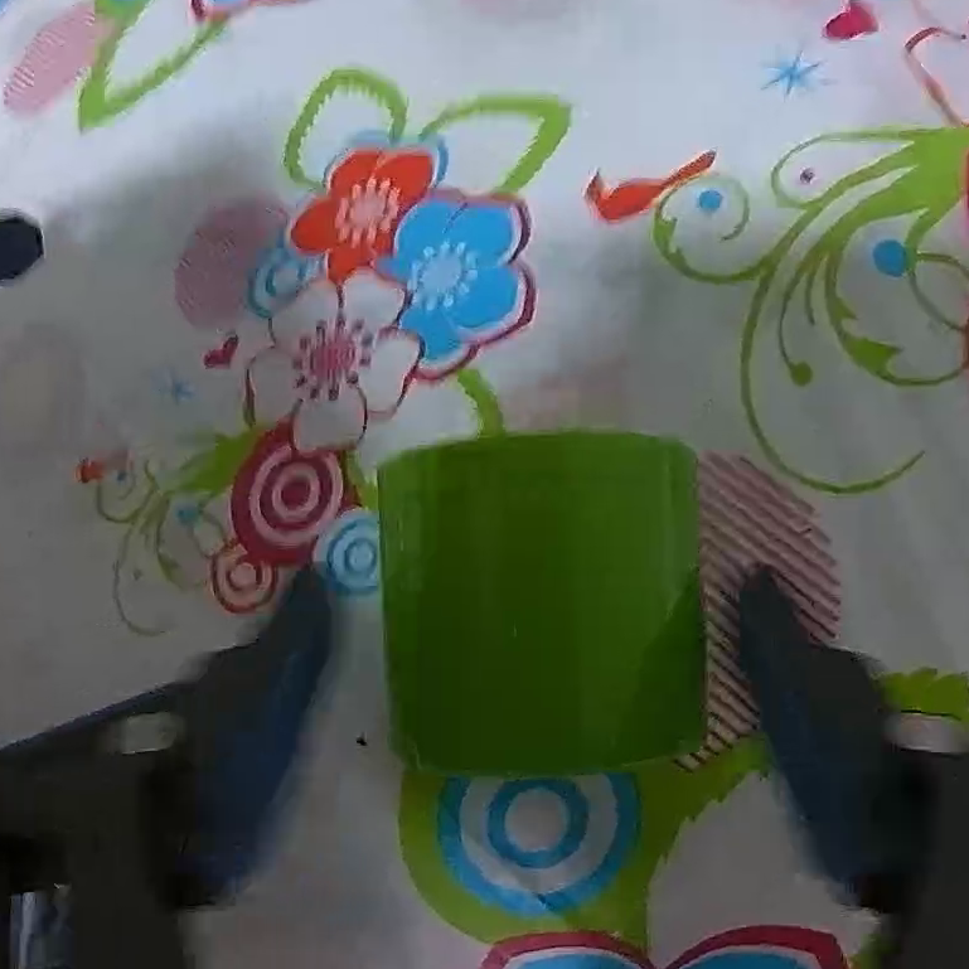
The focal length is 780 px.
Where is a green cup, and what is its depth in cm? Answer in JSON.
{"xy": [538, 606], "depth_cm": 9.6}
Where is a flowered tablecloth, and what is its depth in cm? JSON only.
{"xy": [790, 304], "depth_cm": 15.4}
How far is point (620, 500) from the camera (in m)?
0.101
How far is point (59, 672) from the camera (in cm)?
15.5
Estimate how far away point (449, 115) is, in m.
0.188
